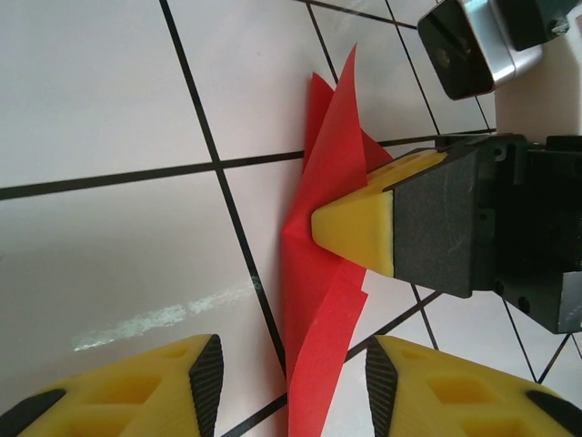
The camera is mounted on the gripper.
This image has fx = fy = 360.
how far left or right do the fingers have to go to be in line with the red paper @ (324, 298)
Answer:
Right by 1.3 centimetres.
Along the approach axis only, how far from the fingertips to the red paper @ (324, 298)?
[A] 5.3 centimetres [B] 8.6 centimetres [C] 14.1 centimetres [D] 22.9 centimetres
Answer:
[A]
